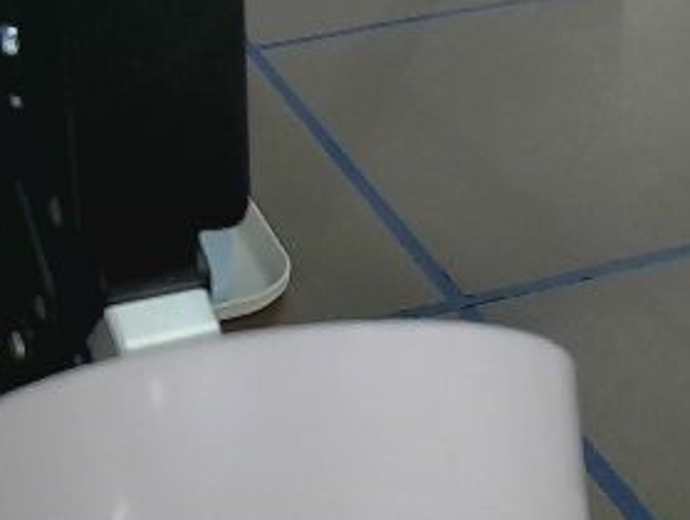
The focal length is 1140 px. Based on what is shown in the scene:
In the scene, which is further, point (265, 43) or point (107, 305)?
point (265, 43)

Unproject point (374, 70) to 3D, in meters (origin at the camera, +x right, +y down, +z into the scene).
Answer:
(0.021, -0.139, 0.867)

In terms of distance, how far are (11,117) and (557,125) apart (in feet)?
2.033

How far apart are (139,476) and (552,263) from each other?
1.725 ft

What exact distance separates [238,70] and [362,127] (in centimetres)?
60.7

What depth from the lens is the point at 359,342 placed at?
0.116 metres

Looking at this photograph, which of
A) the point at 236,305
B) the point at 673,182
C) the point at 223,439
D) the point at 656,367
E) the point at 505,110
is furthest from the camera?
the point at 505,110

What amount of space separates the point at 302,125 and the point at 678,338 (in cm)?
32.6

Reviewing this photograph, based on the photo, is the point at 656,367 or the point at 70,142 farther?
the point at 656,367

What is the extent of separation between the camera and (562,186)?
695 mm

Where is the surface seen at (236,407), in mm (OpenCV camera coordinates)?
(-11, 15, 112)

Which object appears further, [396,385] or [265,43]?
[265,43]

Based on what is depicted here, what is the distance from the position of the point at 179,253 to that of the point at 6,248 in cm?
3.7

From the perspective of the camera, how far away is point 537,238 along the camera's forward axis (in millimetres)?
645

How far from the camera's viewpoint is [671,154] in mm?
724

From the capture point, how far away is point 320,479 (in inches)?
4.39

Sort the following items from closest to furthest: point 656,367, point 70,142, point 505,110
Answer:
1. point 70,142
2. point 656,367
3. point 505,110

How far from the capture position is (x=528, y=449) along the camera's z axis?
0.407ft

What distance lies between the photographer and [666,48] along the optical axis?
0.875 m

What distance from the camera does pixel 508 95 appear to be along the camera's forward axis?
0.814m

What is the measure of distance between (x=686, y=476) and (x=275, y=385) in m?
0.395

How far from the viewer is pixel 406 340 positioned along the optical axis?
4.65 inches

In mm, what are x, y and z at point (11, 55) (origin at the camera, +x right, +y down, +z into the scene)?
(-52, -32, 180)
